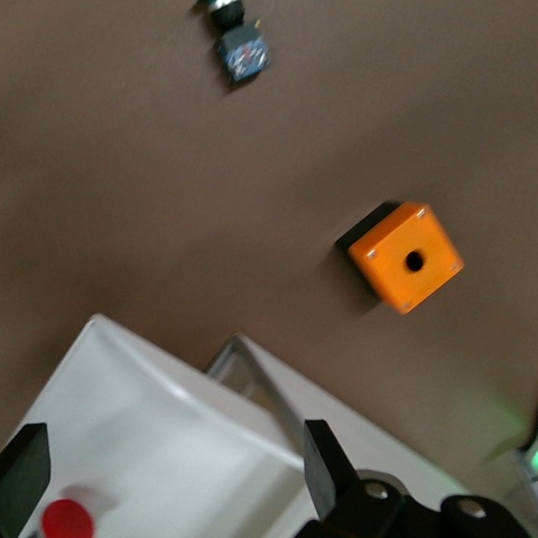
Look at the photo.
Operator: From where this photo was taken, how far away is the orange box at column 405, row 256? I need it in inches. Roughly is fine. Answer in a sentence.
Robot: The depth of the orange box at column 405, row 256 is 16in.
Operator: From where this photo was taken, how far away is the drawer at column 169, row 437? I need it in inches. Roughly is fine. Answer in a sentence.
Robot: The depth of the drawer at column 169, row 437 is 12in.
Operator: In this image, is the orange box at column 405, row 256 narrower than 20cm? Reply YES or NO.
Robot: YES
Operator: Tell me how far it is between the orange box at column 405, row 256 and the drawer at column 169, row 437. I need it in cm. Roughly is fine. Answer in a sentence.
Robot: The orange box at column 405, row 256 and the drawer at column 169, row 437 sit about 27cm from each other.
